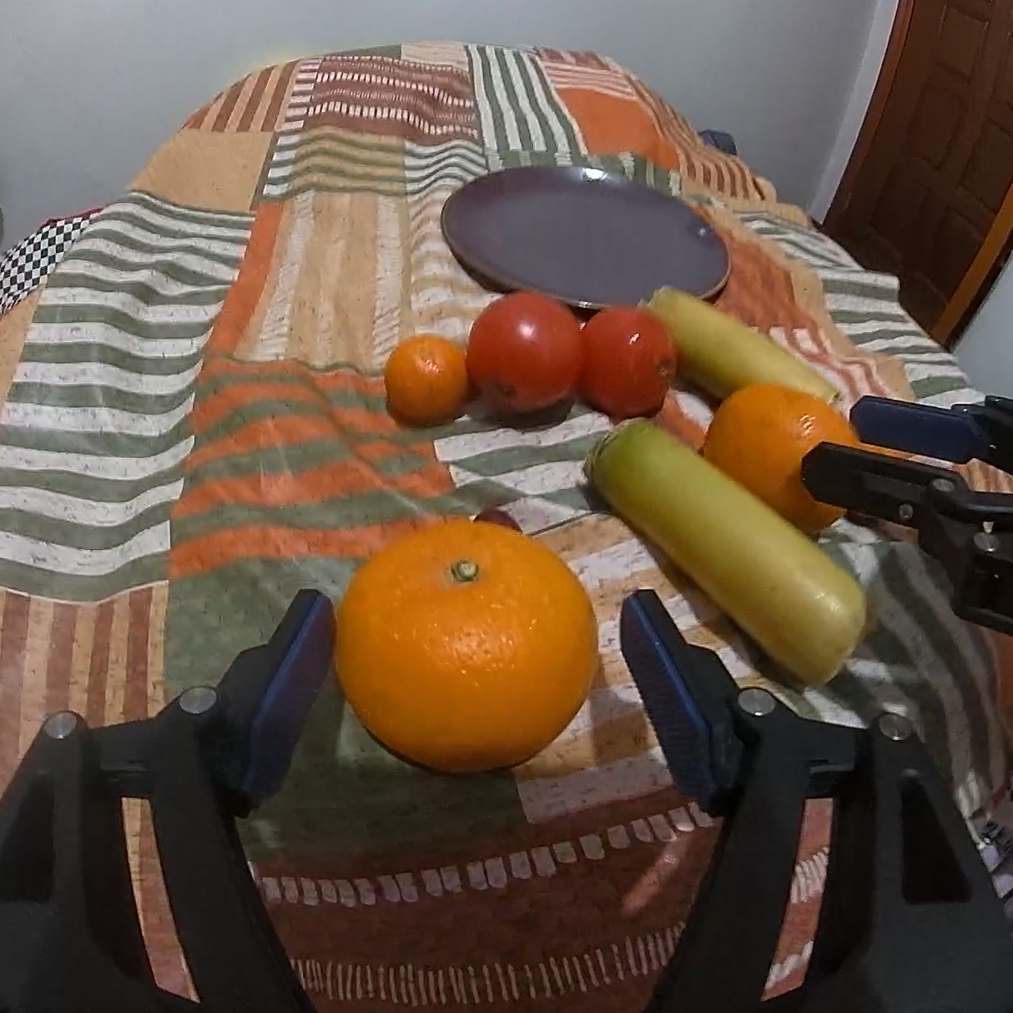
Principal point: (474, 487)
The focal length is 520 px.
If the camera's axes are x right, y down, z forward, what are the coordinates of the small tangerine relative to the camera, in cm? (-2.2, -3.6, 21.1)
